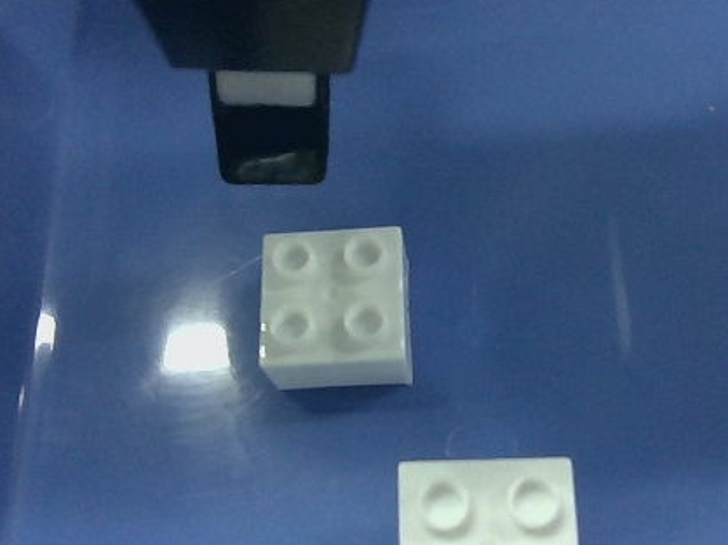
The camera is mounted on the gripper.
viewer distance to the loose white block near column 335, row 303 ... 177 millimetres
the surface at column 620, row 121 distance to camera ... 212 millimetres
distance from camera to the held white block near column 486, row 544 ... 138 millimetres
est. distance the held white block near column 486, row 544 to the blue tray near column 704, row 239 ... 102 millimetres
